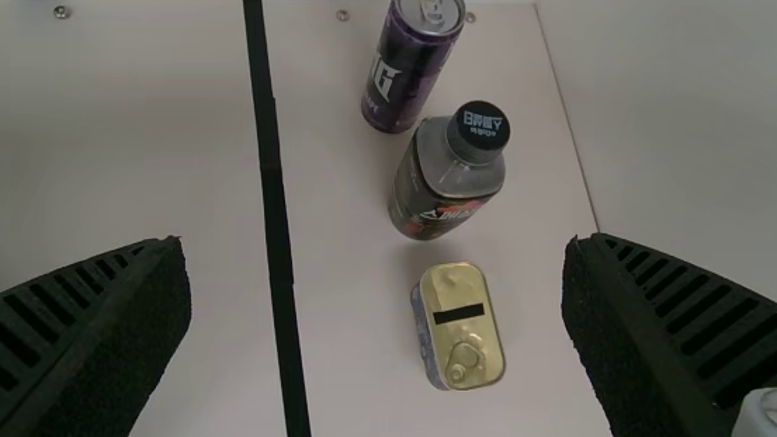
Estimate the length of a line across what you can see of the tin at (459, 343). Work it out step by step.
Actual size ~ 9.8 cm
Edges: (440, 265), (471, 387)
Size in the image = sqrt((471 - 440)**2 + (387 - 265)**2) = 126 px
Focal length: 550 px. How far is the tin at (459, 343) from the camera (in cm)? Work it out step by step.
Distance = focal length * actual size / size in the image = 550 * 9.8 / 126 = 42.8 cm
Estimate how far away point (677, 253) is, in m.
0.458
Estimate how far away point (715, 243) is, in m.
0.421
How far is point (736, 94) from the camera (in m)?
0.389
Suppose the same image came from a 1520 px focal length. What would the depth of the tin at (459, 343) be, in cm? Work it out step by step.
Distance = focal length * actual size / size in the image = 1520 * 9.8 / 126 = 118.2 cm
